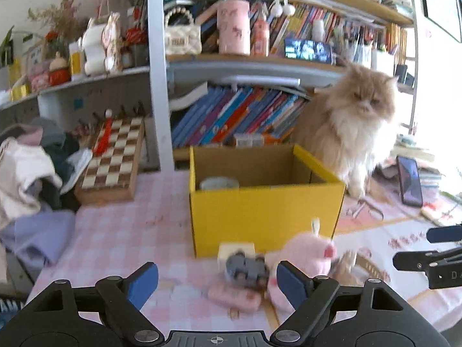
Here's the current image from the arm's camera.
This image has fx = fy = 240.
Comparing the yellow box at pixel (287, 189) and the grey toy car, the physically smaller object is the grey toy car.
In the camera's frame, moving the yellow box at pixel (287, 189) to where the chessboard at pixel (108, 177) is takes 353mm left, 44mm up and 196mm forward.
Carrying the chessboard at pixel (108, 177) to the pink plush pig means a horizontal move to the right in the frame.
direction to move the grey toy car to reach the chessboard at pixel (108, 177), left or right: left
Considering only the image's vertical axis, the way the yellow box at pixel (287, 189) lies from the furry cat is down.
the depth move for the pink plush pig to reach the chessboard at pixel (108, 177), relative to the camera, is farther
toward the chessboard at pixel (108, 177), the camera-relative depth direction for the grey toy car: farther
